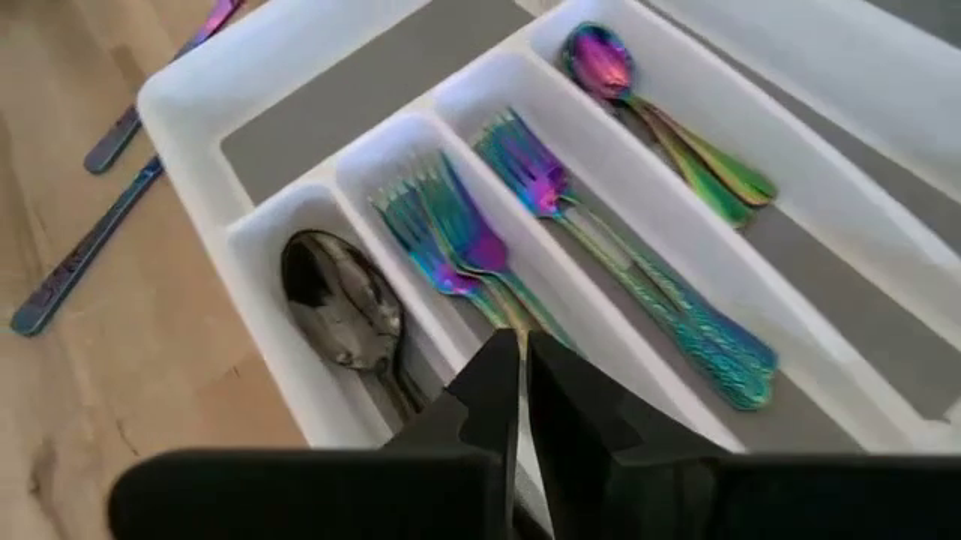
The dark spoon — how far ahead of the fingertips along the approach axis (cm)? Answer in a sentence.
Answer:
The remaining forward travel before the fingers are even with the dark spoon is 10.0cm.
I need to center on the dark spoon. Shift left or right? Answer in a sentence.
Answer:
The dark spoon is positioned to the gripper's left.
